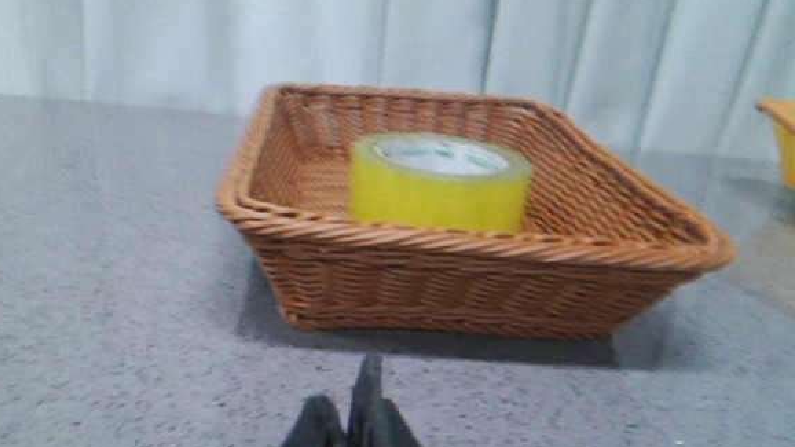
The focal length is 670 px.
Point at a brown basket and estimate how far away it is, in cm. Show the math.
Location: (479, 289)
Opposite edges: (217, 203), (709, 222)
Size in the image = √((709 - 217)² + (222 - 203)²) = 492 px
Actual size ≈ 24.1 cm
Distance = focal length · actual size / size in the image = 670 · 24.1 / 492 = 32.8 cm
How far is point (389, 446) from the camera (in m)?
0.09
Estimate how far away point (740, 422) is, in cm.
30.0
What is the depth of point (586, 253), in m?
0.29
